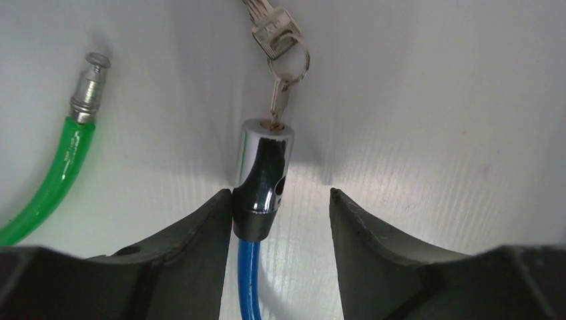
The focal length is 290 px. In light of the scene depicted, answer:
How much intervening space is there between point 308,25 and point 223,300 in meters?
0.183

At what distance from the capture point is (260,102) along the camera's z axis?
0.451 feet

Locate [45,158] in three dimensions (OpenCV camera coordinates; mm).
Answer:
(-127, -1, 150)

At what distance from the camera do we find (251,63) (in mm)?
129

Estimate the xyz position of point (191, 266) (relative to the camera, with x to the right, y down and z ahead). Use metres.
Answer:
(-0.026, 0.030, 0.082)

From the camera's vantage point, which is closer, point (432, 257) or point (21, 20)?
point (432, 257)

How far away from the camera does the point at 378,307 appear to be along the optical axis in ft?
0.236

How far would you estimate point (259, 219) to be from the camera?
13.5 cm

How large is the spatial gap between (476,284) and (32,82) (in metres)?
0.181

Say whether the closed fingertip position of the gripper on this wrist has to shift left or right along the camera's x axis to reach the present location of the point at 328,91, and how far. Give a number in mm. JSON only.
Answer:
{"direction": "right", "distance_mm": 22}

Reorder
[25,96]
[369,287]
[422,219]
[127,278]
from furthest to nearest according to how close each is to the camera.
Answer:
[422,219]
[25,96]
[369,287]
[127,278]

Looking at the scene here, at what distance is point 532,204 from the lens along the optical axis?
164mm

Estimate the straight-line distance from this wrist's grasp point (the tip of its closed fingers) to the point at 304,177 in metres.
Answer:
0.017

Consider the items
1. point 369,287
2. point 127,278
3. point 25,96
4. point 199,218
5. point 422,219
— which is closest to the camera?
point 127,278

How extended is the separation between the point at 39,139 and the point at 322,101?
14.5 centimetres

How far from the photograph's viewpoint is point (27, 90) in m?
0.135

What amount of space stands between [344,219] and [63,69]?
5.57 inches

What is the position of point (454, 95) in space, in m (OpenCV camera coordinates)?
(0.081, -0.032, 0.136)

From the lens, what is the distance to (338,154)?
0.492ft

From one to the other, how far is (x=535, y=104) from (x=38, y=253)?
0.617ft

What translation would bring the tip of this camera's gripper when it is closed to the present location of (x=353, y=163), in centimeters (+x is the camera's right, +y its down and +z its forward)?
(3.8, -1.6, 0.3)

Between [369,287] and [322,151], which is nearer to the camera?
[369,287]

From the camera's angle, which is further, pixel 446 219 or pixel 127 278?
pixel 446 219

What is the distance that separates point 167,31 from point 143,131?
5.1cm

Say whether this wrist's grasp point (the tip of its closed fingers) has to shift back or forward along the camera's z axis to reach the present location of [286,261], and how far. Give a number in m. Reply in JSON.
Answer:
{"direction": "forward", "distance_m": 0.034}

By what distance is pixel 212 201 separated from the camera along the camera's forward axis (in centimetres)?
12.3

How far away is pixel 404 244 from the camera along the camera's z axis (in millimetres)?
78
